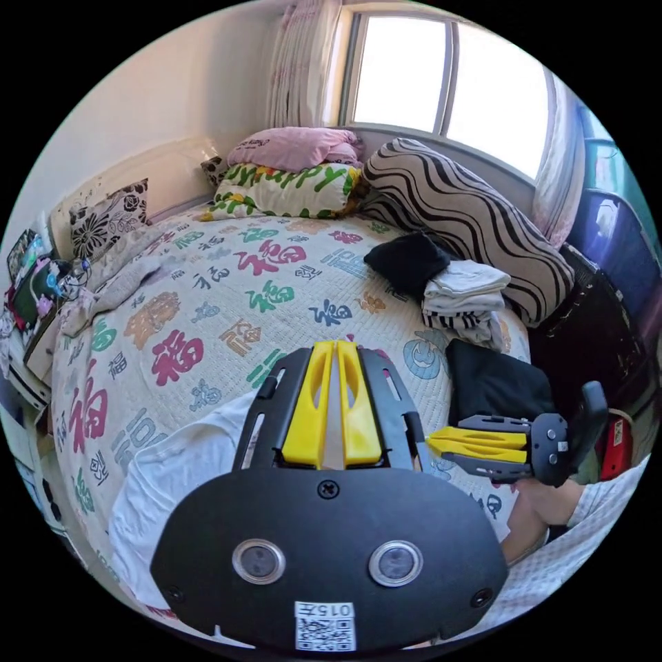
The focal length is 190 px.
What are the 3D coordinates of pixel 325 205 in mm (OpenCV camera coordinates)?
(-38, -605, 774)

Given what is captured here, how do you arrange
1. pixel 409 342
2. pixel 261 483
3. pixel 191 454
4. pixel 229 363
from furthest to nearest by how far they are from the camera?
pixel 409 342 > pixel 229 363 > pixel 191 454 > pixel 261 483

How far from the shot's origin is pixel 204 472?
0.196m

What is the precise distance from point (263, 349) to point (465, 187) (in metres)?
0.865

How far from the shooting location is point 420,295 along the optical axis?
44.7cm

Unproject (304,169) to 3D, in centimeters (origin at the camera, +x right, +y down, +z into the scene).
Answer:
(-15.0, -86.9, 77.7)

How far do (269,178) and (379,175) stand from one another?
0.580 m

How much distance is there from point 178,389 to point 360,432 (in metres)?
0.354

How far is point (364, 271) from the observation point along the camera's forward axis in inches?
20.70

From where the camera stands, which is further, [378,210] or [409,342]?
[378,210]

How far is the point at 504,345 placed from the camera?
0.363 meters

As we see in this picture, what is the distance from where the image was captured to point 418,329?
406 millimetres

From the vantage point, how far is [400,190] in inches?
25.37

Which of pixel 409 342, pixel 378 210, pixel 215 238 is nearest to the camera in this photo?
pixel 409 342

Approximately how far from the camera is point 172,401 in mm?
253

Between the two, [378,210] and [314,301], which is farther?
[378,210]

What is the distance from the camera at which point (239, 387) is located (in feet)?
0.952

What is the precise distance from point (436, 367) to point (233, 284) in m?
0.514

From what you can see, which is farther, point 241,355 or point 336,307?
point 336,307

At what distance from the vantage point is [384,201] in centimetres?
82.4

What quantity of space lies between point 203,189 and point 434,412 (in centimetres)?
198.7

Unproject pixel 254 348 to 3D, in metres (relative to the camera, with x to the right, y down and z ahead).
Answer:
(-0.145, 0.022, 0.339)

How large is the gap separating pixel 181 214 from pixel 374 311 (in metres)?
1.479
